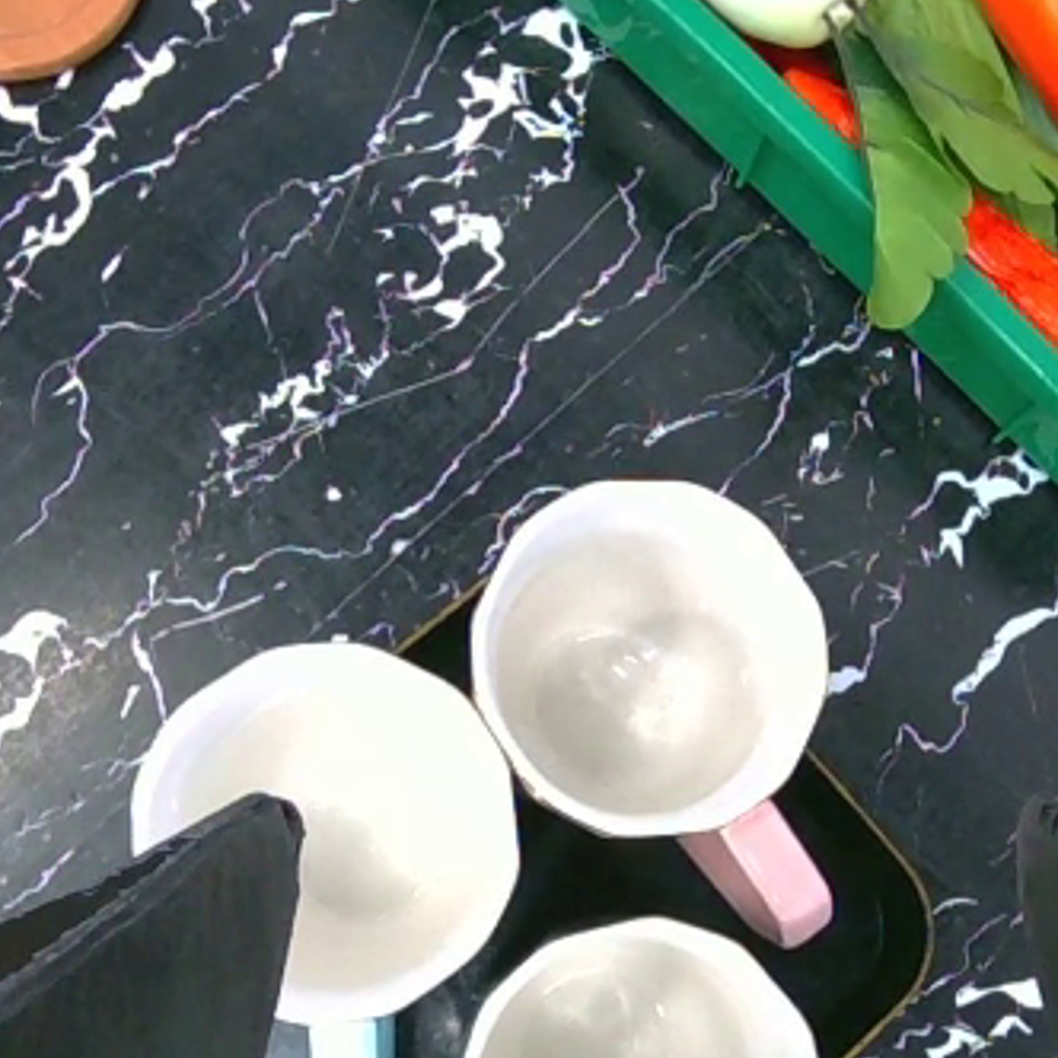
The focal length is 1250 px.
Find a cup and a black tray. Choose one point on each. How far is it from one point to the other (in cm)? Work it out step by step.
Cup: pixel (645, 626), depth ≈ 32.4 cm
Black tray: pixel (858, 970), depth ≈ 39.5 cm
Gap across the image ≈ 12.5 cm
Depth gap = 39.5 − 32.4 = 7.1 cm
Straight-line distance = √(gap across the image² + depth gap²) = √(12.5² + 7.1²) = 14.4 cm
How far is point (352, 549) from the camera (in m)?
0.396
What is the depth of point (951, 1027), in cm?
40.4
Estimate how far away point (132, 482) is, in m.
0.388
